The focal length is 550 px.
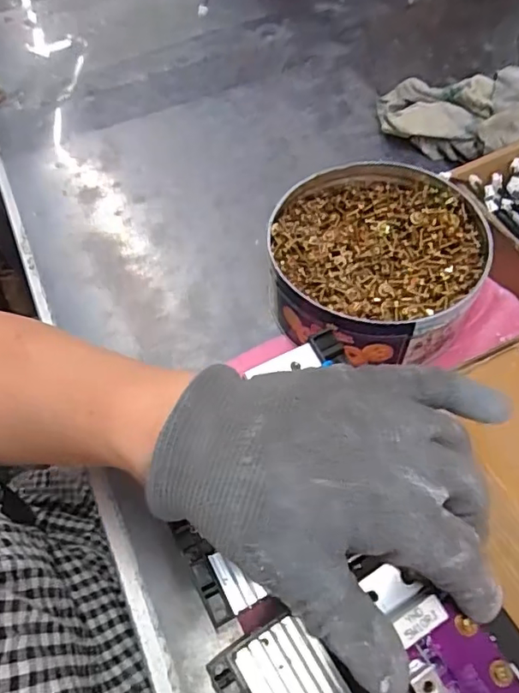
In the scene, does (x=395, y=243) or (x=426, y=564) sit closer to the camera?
(x=426, y=564)

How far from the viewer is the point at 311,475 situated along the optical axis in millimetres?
182

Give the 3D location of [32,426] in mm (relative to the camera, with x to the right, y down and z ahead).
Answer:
(-106, 38, 256)

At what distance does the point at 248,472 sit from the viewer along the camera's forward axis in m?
0.189

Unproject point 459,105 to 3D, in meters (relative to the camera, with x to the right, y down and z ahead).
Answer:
(0.175, -0.210, 0.486)

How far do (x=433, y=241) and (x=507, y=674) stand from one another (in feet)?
0.906

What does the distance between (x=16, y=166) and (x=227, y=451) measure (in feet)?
1.416

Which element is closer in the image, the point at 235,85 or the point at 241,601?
the point at 241,601

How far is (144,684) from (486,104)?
0.503m

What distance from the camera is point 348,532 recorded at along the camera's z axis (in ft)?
0.587

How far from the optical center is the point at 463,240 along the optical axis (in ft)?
1.261

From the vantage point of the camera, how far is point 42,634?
0.228 m

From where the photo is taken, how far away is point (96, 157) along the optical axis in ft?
1.712

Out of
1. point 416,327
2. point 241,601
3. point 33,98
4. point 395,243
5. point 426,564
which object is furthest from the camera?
point 33,98

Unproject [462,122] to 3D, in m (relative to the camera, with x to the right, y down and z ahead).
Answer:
(0.173, -0.190, 0.475)

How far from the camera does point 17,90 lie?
57.4 cm

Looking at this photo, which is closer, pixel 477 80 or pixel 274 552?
pixel 274 552

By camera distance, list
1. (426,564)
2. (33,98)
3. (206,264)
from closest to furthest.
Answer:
(426,564) → (206,264) → (33,98)

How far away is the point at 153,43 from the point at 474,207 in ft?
1.405

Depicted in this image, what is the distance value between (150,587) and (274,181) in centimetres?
34.8

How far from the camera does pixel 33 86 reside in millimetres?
572

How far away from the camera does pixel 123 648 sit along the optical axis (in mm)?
303

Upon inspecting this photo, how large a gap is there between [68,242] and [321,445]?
348 mm
